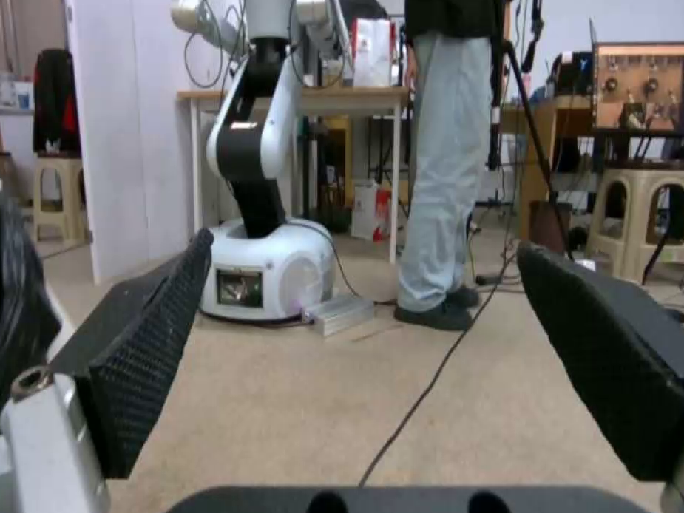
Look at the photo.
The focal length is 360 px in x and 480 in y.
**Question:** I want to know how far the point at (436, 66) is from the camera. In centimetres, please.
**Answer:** 112.5 cm

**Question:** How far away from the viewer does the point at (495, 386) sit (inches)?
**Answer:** 37.7 in

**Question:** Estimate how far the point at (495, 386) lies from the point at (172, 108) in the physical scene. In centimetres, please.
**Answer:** 190.6 cm

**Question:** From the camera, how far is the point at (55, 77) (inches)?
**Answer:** 121.0 in

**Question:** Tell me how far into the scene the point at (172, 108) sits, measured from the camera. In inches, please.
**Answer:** 78.0 in

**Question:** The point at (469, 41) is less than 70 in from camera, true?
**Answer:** yes

